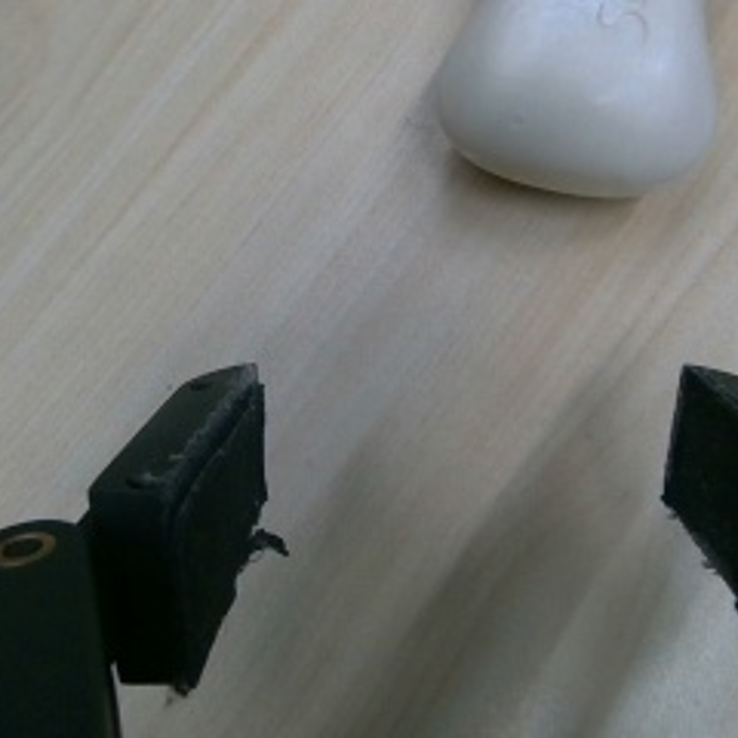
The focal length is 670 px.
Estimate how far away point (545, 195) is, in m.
0.141
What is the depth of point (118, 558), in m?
0.067
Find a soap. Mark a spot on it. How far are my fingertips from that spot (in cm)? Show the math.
Where the fingertips would meet: pixel (466, 413), depth ≈ 11.4 cm
Soap: pixel (582, 93), depth ≈ 11.4 cm
Ahead = object depth - fingertip depth = 11.4 - 11.4 = 0.0 cm
Right of the fingertips ≈ 2.0 cm
Down from the fingertips ≈ -5.5 cm
Distance = √(ahead² + right² + down²) = √(0.0² + 2.0² + (-5.5)²) = 5.9 cm
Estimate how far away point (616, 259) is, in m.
0.137
